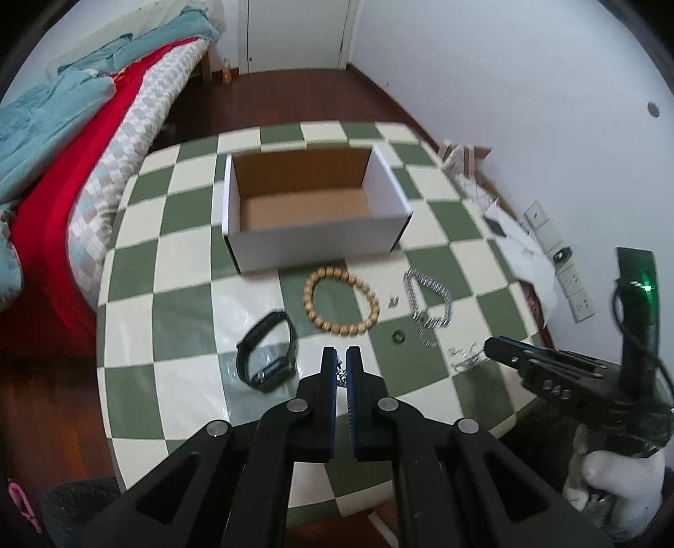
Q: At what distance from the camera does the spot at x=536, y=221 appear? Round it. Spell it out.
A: sixty-nine centimetres
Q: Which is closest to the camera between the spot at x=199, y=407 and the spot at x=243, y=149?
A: the spot at x=199, y=407
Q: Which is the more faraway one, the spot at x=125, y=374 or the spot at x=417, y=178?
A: the spot at x=417, y=178
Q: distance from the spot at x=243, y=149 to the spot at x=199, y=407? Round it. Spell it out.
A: thirty-seven centimetres
